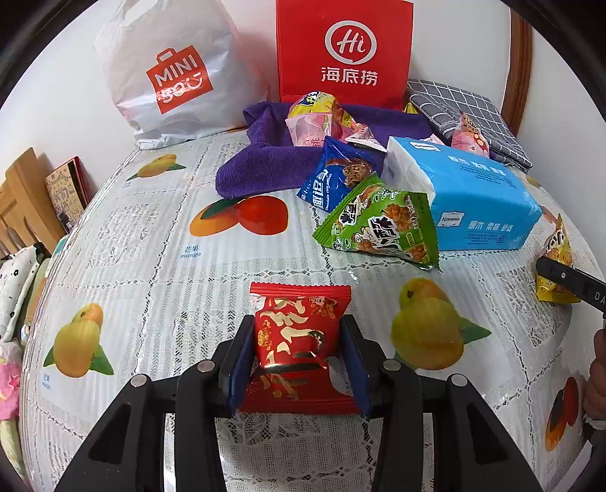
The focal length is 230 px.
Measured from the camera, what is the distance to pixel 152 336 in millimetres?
117

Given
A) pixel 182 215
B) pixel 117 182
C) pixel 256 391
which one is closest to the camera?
pixel 256 391

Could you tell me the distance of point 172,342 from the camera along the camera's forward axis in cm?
11.5

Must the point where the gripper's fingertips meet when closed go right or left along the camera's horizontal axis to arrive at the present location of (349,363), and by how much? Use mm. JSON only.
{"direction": "right", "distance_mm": 22}

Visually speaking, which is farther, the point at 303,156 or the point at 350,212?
the point at 303,156

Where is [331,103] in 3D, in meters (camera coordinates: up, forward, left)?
(0.195, 0.233, -0.040)

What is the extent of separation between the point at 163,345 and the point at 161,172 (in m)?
0.23

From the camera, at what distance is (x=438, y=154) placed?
0.15 metres

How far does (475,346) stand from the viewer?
110mm

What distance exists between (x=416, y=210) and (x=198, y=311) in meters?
0.14

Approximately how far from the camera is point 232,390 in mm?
67

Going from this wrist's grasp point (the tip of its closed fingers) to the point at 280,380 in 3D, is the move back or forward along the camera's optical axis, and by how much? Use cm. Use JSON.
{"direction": "back", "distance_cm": 4.1}

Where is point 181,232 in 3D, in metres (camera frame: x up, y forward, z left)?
(0.025, 0.173, 0.097)

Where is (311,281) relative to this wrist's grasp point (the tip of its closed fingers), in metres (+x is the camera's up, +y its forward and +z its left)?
(0.023, 0.015, -0.008)

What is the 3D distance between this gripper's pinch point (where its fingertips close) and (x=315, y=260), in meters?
0.05

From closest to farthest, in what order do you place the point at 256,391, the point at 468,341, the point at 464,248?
the point at 256,391 → the point at 468,341 → the point at 464,248

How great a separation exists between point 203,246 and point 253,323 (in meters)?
0.09

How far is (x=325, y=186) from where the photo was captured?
0.587 ft

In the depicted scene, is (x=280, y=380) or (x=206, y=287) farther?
(x=206, y=287)

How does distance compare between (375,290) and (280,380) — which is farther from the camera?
(375,290)

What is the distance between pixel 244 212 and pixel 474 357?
0.20 meters

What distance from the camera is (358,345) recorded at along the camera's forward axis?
8.8 centimetres

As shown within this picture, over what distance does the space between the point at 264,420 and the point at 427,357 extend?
9.3cm

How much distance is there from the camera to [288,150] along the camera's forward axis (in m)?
0.19

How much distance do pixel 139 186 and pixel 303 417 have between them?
28.8 centimetres

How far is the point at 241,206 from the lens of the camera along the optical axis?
0.19m

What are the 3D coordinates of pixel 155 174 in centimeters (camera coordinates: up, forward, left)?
(11.3, 24.0, 18.3)
